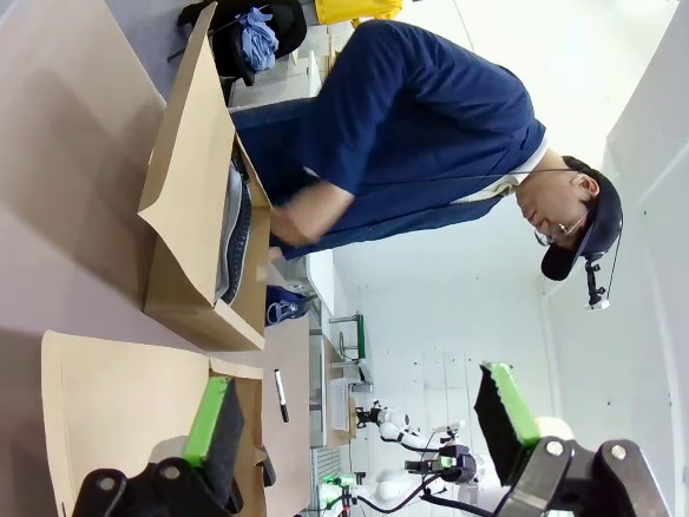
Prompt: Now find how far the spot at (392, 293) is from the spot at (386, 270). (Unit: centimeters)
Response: 22.6cm

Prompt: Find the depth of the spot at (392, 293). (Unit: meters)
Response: 4.121m

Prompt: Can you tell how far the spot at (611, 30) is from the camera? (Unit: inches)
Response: 92.6in

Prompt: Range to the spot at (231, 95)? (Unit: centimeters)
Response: 241.9cm

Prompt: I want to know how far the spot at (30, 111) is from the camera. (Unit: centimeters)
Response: 26.2cm

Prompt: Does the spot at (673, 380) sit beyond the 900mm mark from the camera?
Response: yes

